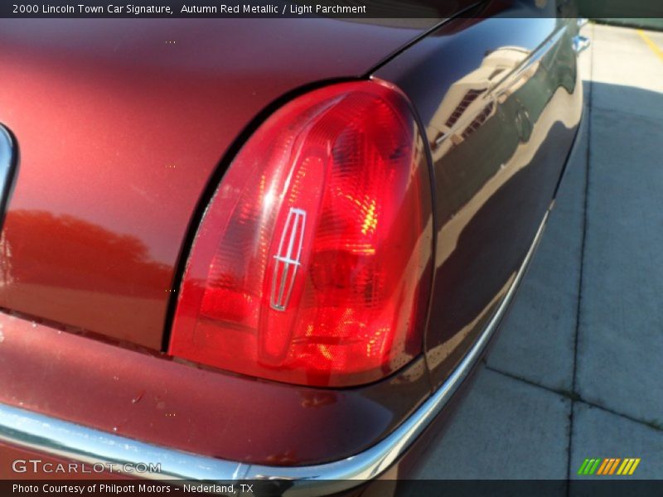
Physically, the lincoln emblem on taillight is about 13 centimeters in length.
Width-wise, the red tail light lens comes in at 29 centimeters.
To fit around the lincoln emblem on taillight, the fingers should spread 3 centimeters.
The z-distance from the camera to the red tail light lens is 119 centimeters.
